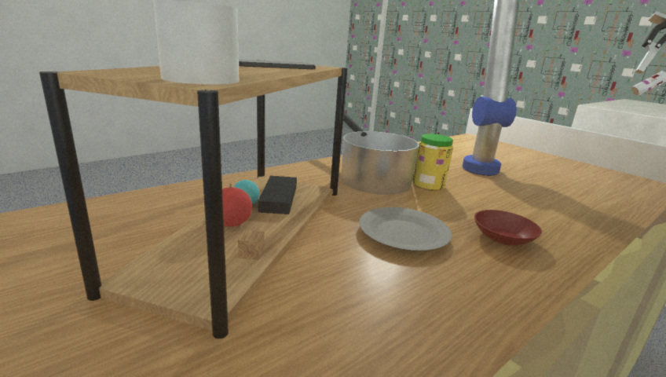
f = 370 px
(1) What's the camera's distance to the jar near (433, 162)? (in m) Reply in plain English.
Solution: Relative to the camera, the jar near (433, 162) sits at a depth of 0.953 m.
(2) Tell me which of the pot near (376, 162) and the plate near (405, 228) sits nearer to the lens. Reply in plain English.
Solution: Weighing the pot near (376, 162) against the plate near (405, 228) for camera distance, the nearer is the plate.
(3) Is the bowl near (506, 227) or the spot at pixel (239, 219) the nearer one? Reply in plain English.
Solution: In the comparison between the bowl near (506, 227) and the spot at pixel (239, 219), the closer to the camera is the spot at pixel (239, 219).
(4) Which sits closer to the camera, the spot at pixel (240, 67) or the spot at pixel (11, 345), in this frame? Reply in plain English.
Solution: Between the spot at pixel (11, 345) and the spot at pixel (240, 67), the nearer to the camera turns out to be the spot at pixel (11, 345).
(5) I'd like to know the distance between the bowl near (506, 227) and the jar near (433, 162). (in m) Reply in plain English.
Solution: The segment joining the bowl near (506, 227) and the jar near (433, 162) has a length of 0.247 m.
(6) How far does the camera sit from the spot at pixel (236, 203)? (in m) Reply in plain English.
Solution: The depth of the spot at pixel (236, 203) is 0.658 m.
(7) Checking: how far is the spot at pixel (159, 177) from my camera right now? (in m) Reply in plain English.
Solution: Relative to the camera, the spot at pixel (159, 177) sits at a depth of 2.551 m.
